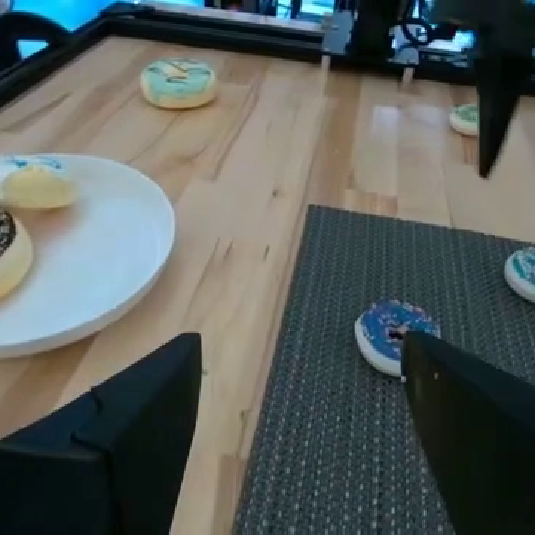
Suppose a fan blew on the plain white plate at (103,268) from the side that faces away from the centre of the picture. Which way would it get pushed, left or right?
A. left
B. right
B
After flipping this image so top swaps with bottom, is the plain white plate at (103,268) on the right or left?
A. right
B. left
B
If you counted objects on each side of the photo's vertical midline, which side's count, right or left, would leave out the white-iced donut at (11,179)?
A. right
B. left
A
